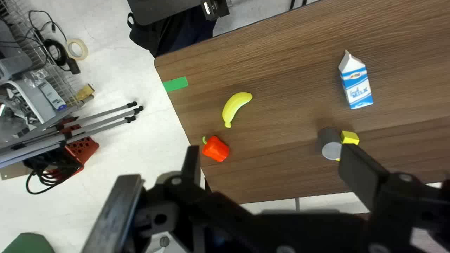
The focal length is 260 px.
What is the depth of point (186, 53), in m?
0.55
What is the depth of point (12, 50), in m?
1.27
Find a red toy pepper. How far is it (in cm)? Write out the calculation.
Position in the image: (216, 150)
Edge pixels: (204, 142), (228, 154)
Size in the image = sqrt((228 - 204)^2 + (154 - 142)^2) = 27 px
True size: about 6.5 cm
Distance = focal length * true size / size in the image = 260 * 6.5 / 27 = 62.6 cm
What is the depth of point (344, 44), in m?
0.49
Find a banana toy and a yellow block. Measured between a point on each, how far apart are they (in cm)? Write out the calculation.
Banana toy: at (241, 97), depth: about 56.2 cm
Yellow block: at (349, 137), depth: about 54.1 cm
Gap across the image: about 24.1 cm
Depth gap = 56.2 - 54.1 = 2.1 cm
Total distance = sqrt(gap across the image^2 + depth gap^2) = sqrt(24.1^2 + 2.1^2) = 24.2 cm
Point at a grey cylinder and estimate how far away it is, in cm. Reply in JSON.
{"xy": [330, 142], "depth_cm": 52.0}
